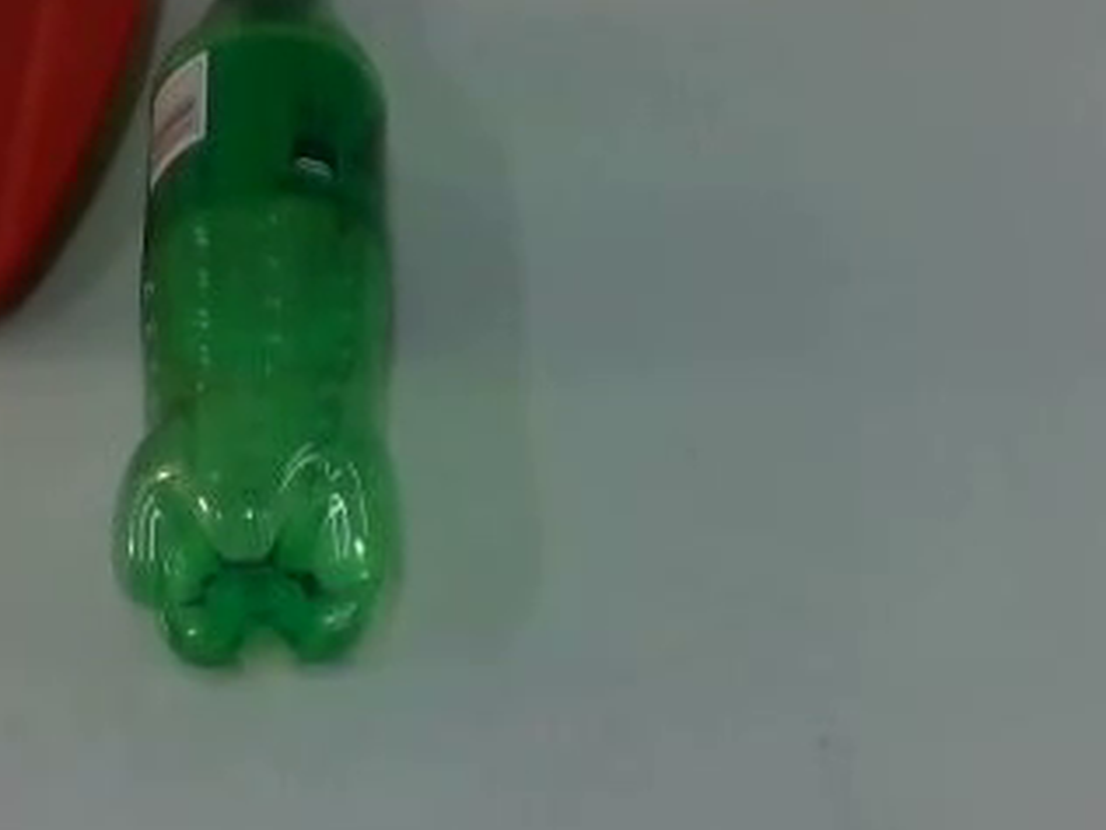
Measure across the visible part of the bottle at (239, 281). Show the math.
Actual size ≈ 5.8 cm
Edge pixels: (141, 284), (390, 277)
Size in pixels = √((390 - 141)² + (284 - 277)²) = 249 px
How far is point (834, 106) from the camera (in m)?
0.597
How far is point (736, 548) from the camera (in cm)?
49.8
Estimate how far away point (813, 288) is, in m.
0.552
